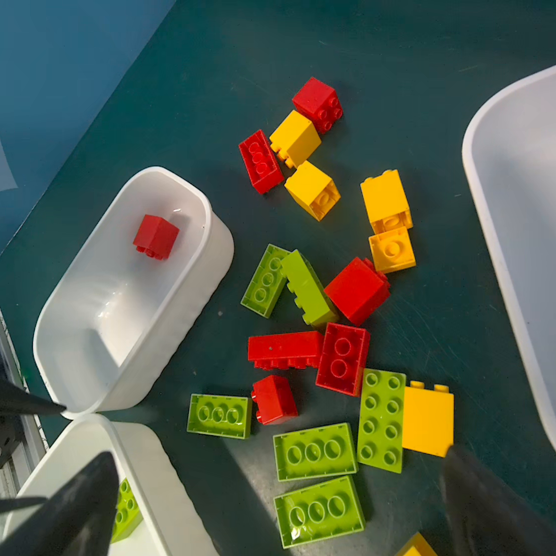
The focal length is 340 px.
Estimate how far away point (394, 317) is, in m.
0.276
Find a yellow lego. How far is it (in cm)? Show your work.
Location: (294, 140)
Opposite edges: (279, 125), (311, 154)
Size in the image = √((311 − 279)² + (154 − 125)²) = 43 px
Real size ≈ 4.3 cm
Depth = focal length × real size / size in the image = 340 × 4.3 / 43 = 34.0 cm
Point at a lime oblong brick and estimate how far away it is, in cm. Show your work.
Location: (267, 281)
Opposite edges: (254, 311), (283, 249)
Size in the image = √((283 − 254)² + (311 − 249)²) = 68 px
Real size ≈ 6.4 cm
Depth = focal length × real size / size in the image = 340 × 6.4 / 68 = 32.0 cm
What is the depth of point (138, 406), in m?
0.368
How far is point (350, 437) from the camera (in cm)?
25.4
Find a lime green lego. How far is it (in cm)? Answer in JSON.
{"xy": [317, 512], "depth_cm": 25.0}
